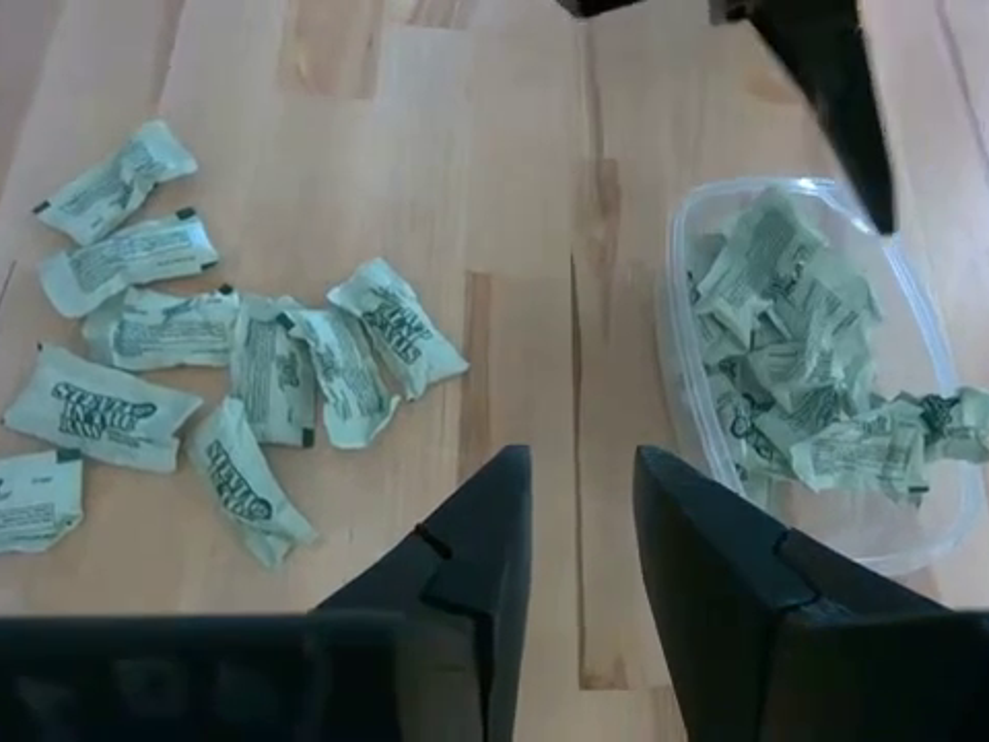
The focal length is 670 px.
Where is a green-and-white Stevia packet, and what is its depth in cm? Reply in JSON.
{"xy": [95, 411], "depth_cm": 22.1}
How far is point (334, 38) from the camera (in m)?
0.301
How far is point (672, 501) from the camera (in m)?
0.088
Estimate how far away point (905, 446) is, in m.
0.224
